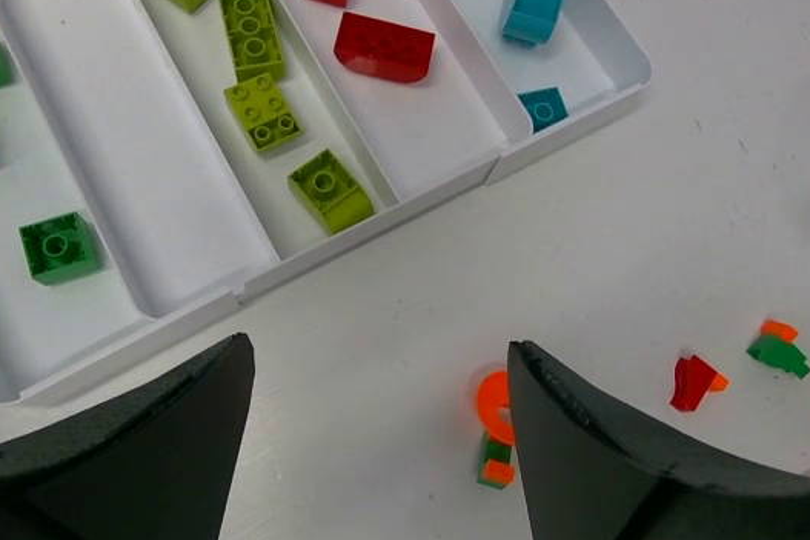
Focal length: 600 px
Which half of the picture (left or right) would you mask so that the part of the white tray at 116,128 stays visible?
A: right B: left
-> A
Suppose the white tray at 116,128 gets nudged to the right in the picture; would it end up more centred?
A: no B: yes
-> B
